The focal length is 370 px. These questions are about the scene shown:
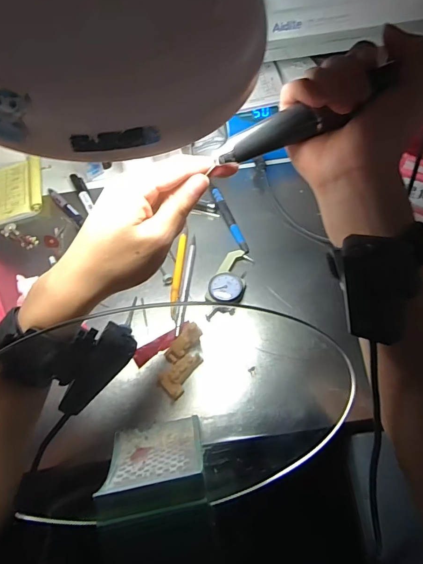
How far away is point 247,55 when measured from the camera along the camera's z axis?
21.2cm

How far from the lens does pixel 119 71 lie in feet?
0.596

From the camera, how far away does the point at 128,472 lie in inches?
11.38

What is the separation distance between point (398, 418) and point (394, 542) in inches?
4.55

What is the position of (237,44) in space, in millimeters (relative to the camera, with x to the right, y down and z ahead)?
(15, -142, 211)

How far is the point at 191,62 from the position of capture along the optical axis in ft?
0.656

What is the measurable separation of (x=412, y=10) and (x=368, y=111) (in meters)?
0.389

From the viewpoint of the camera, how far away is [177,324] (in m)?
0.401

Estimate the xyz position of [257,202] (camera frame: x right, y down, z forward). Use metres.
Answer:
(0.062, -0.110, 0.505)

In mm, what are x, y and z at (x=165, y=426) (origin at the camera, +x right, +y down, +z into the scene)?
(-41, 127, 345)

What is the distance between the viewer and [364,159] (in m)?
0.241

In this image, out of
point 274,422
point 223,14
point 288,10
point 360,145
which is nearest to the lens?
point 223,14

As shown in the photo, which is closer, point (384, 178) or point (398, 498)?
point (384, 178)

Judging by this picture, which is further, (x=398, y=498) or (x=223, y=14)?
(x=398, y=498)

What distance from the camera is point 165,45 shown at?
0.195 meters

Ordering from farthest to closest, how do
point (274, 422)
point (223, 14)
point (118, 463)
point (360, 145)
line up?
point (274, 422)
point (118, 463)
point (360, 145)
point (223, 14)

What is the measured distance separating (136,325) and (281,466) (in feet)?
0.687

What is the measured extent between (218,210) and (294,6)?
0.283m

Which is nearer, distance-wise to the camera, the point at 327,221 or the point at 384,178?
the point at 384,178

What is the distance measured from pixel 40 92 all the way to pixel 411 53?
24.0 centimetres

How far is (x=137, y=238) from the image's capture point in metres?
0.247

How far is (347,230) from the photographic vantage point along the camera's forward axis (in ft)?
0.863

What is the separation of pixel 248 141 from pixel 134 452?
0.266 metres
